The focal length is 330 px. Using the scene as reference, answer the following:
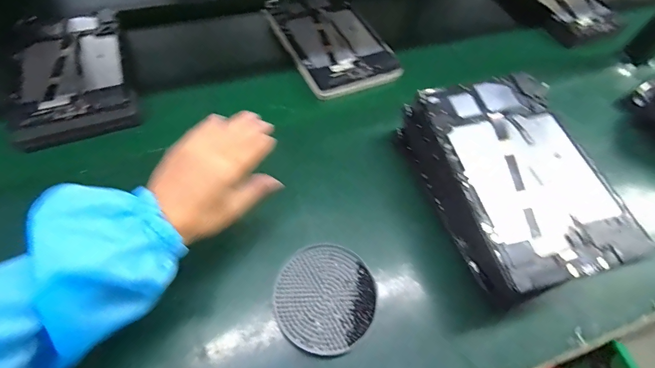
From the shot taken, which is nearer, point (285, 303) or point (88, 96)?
point (285, 303)

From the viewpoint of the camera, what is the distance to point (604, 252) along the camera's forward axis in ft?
1.054

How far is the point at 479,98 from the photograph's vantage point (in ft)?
1.328

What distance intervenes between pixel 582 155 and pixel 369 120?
278 millimetres

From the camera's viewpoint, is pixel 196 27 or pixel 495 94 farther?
pixel 196 27

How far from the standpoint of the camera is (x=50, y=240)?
22.8cm

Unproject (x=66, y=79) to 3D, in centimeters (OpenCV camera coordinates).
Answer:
(-37.9, -15.2, 47.1)

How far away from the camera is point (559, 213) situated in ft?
1.122

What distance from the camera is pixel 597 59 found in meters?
0.617

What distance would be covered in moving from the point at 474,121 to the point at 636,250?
19.3 cm

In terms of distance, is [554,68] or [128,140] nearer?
[128,140]

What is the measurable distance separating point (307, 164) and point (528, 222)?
28.2 cm

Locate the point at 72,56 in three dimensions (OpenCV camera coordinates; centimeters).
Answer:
(-38.7, -19.3, 49.3)

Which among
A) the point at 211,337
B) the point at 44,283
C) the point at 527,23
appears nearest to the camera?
the point at 44,283

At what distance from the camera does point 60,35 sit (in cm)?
51.6

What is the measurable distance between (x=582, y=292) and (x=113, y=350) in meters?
0.517

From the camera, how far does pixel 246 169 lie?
0.993 feet

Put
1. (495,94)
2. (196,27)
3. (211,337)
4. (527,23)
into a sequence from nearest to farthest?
(211,337) → (495,94) → (196,27) → (527,23)

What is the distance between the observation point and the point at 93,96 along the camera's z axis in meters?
0.453

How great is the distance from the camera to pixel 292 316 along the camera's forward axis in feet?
1.177

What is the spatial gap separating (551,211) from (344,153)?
0.865 ft

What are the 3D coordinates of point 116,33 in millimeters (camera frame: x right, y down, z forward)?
(-345, -246, 533)

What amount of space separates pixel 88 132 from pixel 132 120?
0.194 feet
